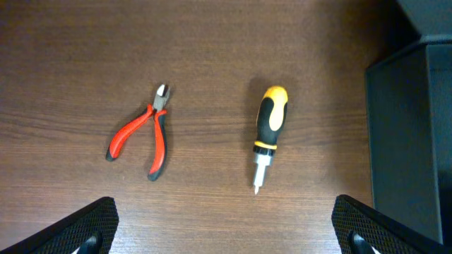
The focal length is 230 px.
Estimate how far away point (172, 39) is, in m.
0.278
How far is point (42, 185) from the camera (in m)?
0.276
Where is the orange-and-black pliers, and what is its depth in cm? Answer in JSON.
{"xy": [154, 110], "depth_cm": 26.7}
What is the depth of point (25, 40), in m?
0.287
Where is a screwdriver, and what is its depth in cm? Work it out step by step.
Location: (272, 112)
Opposite edges: (255, 194), (277, 86)
Apparent span = sqrt((277 - 255)^2 + (194 - 86)^2) = 110 px
True span ≈ 12.3 cm
Depth = focal length * true span / apparent span = 230 * 12.3 / 110 = 25.7 cm
